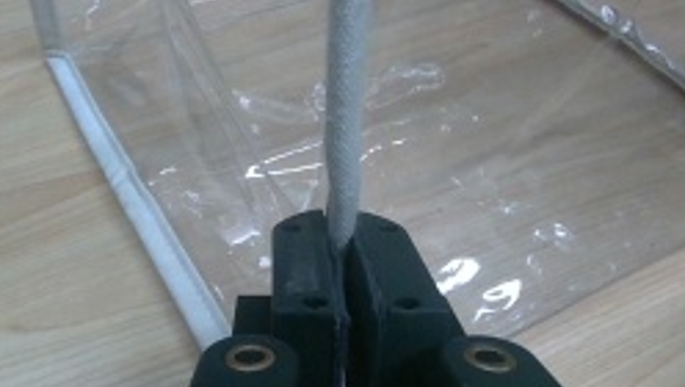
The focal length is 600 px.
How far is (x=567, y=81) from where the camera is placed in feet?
0.94

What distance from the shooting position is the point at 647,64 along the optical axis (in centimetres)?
30.0

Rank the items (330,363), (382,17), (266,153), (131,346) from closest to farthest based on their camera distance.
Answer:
1. (330,363)
2. (131,346)
3. (266,153)
4. (382,17)

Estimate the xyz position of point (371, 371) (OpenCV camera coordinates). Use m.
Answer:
(0.004, 0.024, 0.081)

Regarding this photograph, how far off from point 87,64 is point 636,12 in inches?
10.78

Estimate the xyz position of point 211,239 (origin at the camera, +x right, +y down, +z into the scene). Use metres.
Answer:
(-0.046, 0.016, 0.204)

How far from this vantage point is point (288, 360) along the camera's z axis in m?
0.07

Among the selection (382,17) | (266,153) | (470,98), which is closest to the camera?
(266,153)

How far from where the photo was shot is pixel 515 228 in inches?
8.82

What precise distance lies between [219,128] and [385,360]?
0.18 metres

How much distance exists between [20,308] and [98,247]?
32 millimetres

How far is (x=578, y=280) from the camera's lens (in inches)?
8.33

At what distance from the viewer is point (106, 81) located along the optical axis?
0.827 feet

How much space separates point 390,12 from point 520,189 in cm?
12.1

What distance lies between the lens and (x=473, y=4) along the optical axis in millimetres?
321

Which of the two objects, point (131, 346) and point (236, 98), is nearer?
point (131, 346)

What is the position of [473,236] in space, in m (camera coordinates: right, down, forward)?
(0.046, 0.016, 0.219)

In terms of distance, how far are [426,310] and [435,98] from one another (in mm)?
197

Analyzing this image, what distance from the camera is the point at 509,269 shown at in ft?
0.69

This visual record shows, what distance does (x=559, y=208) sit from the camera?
233mm

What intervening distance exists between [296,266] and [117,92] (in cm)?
18.6

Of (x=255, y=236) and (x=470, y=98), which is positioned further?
(x=470, y=98)

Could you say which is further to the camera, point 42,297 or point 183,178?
point 183,178
